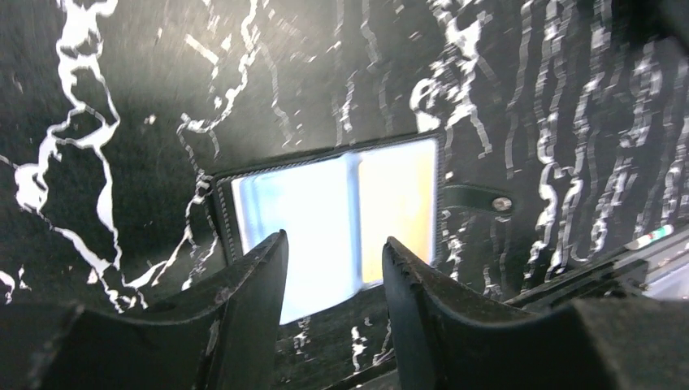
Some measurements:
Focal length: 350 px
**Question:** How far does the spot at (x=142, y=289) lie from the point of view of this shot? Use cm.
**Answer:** 18.4 centimetres

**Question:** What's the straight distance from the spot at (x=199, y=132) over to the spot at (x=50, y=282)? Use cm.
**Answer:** 9.9 centimetres

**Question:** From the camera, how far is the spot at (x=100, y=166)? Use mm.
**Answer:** 161 millimetres

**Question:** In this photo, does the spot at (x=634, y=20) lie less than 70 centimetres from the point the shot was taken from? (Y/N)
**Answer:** Y

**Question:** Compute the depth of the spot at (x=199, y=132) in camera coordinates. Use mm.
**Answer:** 177 millimetres

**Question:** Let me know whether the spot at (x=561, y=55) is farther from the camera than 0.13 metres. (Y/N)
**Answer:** Y

